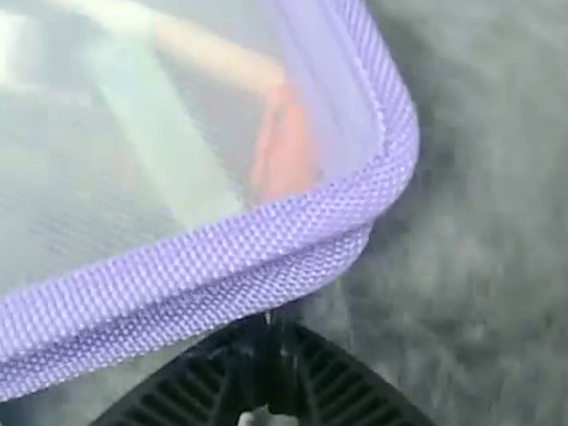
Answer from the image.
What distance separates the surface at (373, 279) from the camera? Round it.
15 cm.
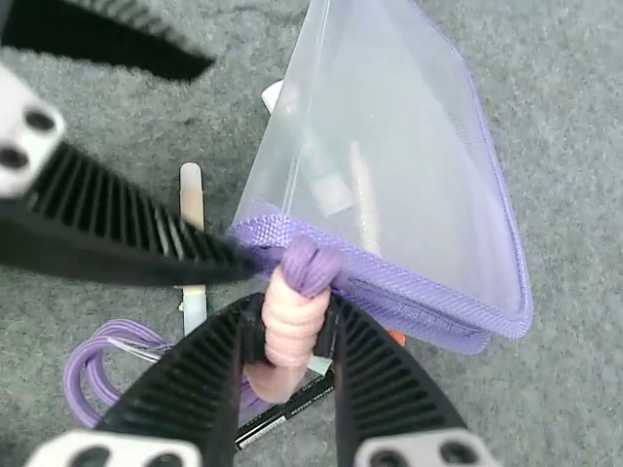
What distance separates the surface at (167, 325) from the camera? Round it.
24 cm.
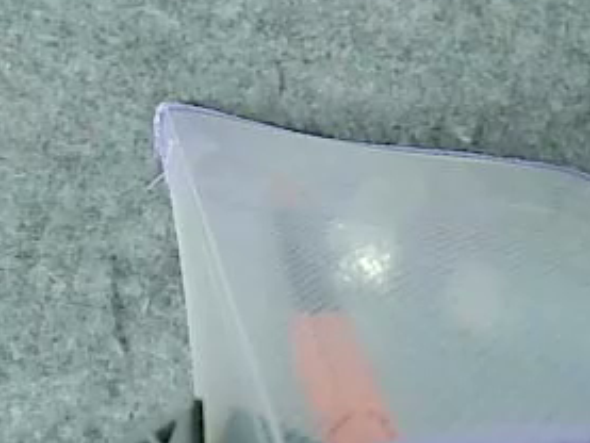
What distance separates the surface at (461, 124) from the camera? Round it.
30 cm.
